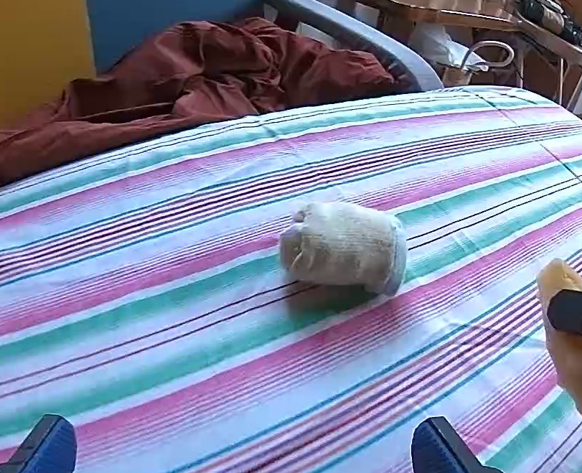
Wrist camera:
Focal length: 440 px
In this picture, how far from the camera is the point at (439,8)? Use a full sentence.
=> Measured from the camera, the point at (439,8) is 858 millimeters away.
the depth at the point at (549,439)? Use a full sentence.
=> Along the camera's viewing axis, the point at (549,439) is 215 millimeters out.
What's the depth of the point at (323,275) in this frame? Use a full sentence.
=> The point at (323,275) appears at a camera distance of 254 millimeters.
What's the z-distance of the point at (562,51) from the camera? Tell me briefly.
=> The depth at the point at (562,51) is 1352 millimeters.
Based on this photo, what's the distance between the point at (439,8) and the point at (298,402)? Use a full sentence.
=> The direct distance between the point at (439,8) and the point at (298,402) works out to 940 millimeters.
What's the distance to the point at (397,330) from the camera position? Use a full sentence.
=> The distance from the camera to the point at (397,330) is 261 millimeters.
